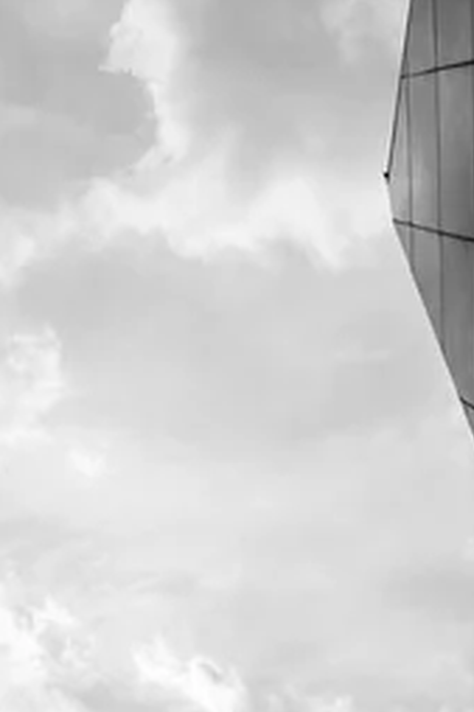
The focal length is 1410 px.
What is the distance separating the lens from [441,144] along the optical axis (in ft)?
58.9

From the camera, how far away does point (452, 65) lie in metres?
16.9

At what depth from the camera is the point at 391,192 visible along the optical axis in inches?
984

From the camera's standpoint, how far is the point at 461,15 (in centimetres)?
1628

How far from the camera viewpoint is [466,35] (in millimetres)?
15897

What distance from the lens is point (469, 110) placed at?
51.5 feet

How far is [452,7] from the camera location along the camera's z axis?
16917 millimetres

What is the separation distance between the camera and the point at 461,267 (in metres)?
17.3

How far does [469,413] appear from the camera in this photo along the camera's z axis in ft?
61.6
